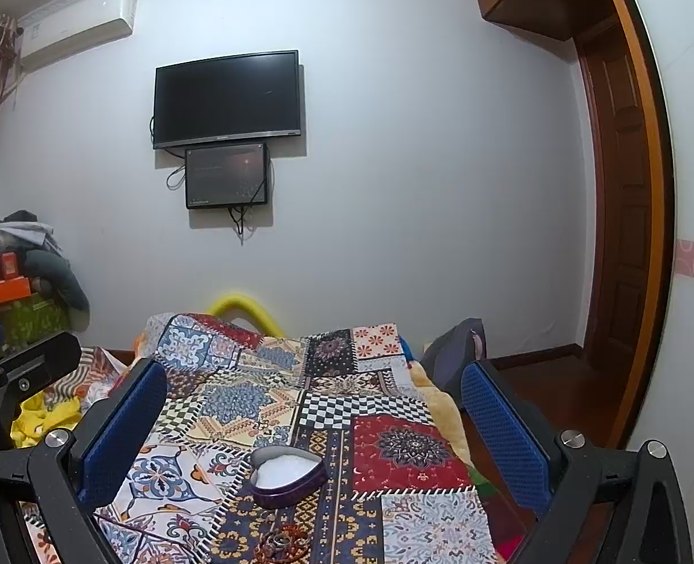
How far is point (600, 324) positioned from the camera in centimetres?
170.6

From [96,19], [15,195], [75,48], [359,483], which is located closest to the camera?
[359,483]

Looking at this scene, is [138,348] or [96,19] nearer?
[138,348]

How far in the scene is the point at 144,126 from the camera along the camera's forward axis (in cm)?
143.5

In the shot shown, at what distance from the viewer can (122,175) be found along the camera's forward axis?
4.822 ft

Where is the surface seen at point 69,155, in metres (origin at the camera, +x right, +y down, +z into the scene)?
(-1.518, -0.691, 1.398)

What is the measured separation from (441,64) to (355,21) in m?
0.496

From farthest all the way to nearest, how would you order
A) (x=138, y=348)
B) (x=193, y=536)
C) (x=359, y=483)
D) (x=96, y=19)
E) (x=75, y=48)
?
1. (x=75, y=48)
2. (x=96, y=19)
3. (x=138, y=348)
4. (x=359, y=483)
5. (x=193, y=536)

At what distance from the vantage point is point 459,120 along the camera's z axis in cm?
159.6

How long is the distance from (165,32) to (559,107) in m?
2.279

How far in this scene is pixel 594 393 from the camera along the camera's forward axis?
1.527 meters

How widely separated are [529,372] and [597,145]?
4.580ft

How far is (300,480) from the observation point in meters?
0.372

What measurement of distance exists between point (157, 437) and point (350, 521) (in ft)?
1.027

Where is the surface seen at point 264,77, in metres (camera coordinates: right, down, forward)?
(-0.362, -0.948, 1.397)

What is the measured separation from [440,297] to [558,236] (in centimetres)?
83.5

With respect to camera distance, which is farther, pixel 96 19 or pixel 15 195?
pixel 15 195

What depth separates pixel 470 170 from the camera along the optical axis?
1654 millimetres

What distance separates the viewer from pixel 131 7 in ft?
4.022

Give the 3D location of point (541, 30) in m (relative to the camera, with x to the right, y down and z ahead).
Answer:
(1.237, -1.480, 1.479)

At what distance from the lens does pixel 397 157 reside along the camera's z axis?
5.262 feet

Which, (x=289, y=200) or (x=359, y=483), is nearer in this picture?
(x=359, y=483)

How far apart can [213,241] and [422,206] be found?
102.8cm
